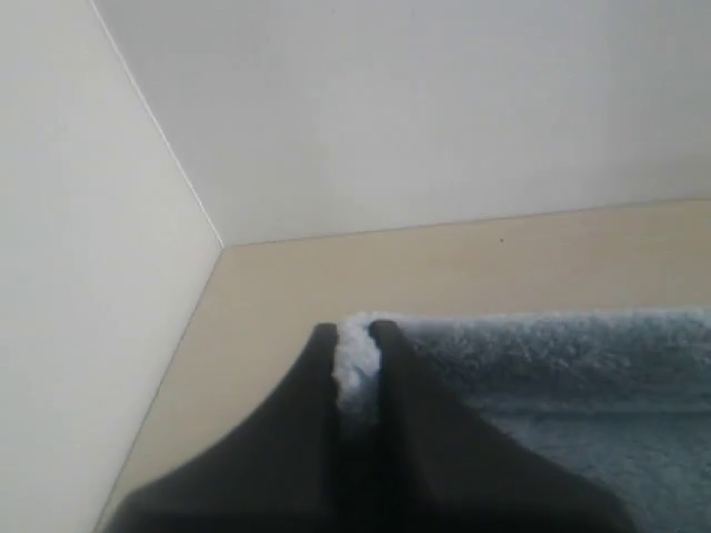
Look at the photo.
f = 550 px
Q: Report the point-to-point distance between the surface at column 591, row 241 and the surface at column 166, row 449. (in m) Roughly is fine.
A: 0.57
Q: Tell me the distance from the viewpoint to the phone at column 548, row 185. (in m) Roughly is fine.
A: Not found
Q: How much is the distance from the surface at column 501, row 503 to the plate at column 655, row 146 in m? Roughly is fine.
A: Can't see any plate
